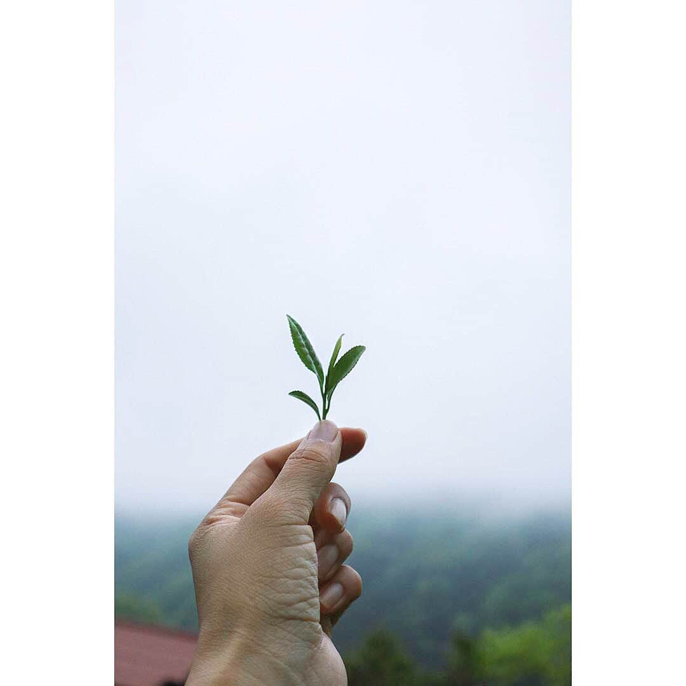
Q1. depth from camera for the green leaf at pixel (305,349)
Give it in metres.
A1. 0.534

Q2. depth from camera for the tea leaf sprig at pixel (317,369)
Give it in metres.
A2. 0.540

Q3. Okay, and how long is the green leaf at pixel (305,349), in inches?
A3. 1.7

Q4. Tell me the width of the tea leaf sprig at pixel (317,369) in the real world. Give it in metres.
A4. 0.048

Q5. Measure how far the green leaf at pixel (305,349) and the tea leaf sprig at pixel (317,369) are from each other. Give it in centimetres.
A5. 1.4

